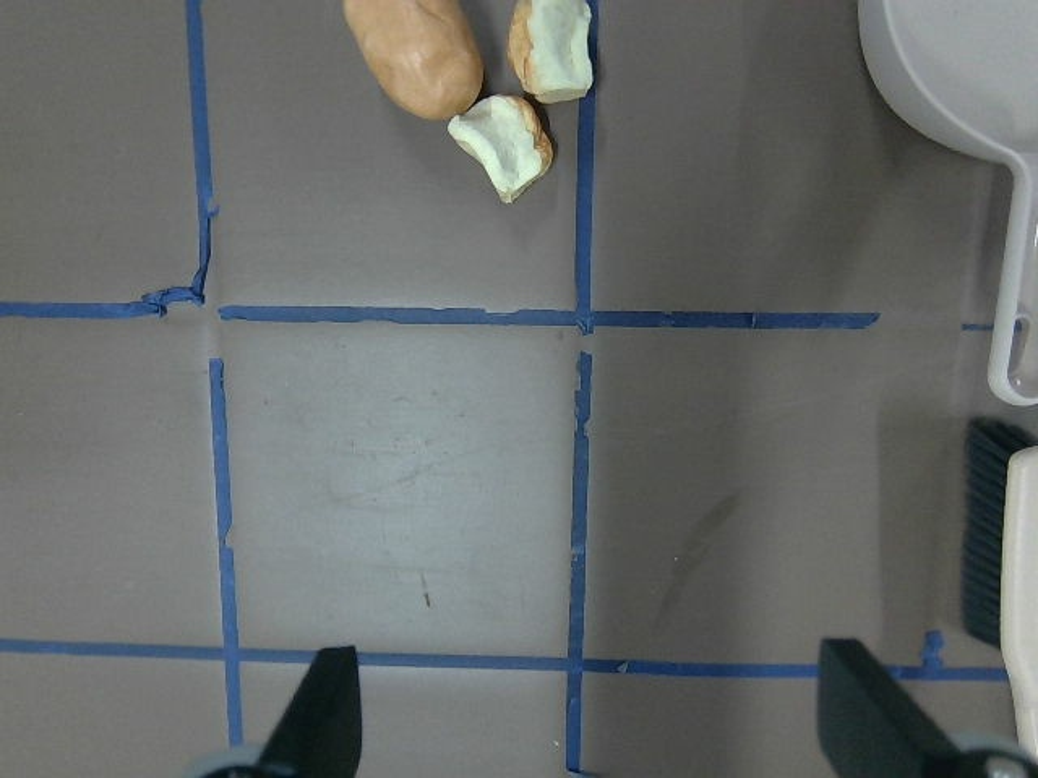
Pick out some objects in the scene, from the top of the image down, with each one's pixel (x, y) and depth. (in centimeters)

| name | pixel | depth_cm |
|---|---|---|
| bread piece | [549, 39] | 41.1 |
| brown potato | [424, 54] | 39.8 |
| bread piece | [503, 133] | 43.4 |

